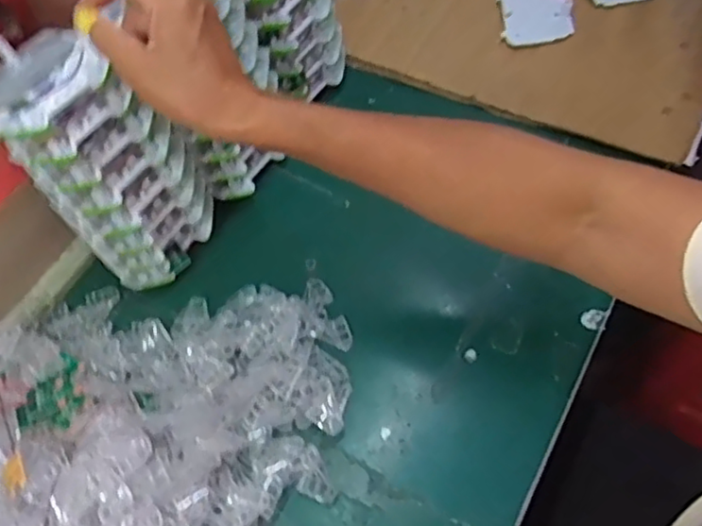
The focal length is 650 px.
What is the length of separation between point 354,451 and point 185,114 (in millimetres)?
265

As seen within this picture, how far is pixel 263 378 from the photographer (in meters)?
0.474

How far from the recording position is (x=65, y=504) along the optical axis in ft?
1.313

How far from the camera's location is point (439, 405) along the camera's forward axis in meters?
0.491

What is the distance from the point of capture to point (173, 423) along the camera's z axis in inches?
17.69

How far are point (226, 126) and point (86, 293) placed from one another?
0.259m

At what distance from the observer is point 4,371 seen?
47.5 centimetres

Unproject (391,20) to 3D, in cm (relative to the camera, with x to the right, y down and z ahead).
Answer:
(4.2, -25.6, 67.5)

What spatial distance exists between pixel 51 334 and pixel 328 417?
237 millimetres

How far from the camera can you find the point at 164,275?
0.534m

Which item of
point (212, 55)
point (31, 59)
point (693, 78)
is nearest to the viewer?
point (212, 55)

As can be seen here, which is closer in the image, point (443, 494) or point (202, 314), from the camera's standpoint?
point (443, 494)

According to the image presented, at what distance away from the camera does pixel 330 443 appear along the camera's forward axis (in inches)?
18.75

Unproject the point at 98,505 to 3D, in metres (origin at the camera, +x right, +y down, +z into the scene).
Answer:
(-0.157, 0.151, 0.401)

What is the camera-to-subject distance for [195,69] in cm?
36.6

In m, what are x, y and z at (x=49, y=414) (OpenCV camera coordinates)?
(-0.210, 0.105, 0.443)

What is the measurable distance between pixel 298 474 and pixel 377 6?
48.6cm

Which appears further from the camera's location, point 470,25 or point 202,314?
point 470,25

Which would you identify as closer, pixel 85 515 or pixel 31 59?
pixel 85 515

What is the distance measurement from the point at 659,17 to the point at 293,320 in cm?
48.7

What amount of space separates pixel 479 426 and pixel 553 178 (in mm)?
201

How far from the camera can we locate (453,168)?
0.381 m

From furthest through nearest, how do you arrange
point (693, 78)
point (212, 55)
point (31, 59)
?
1. point (693, 78)
2. point (31, 59)
3. point (212, 55)
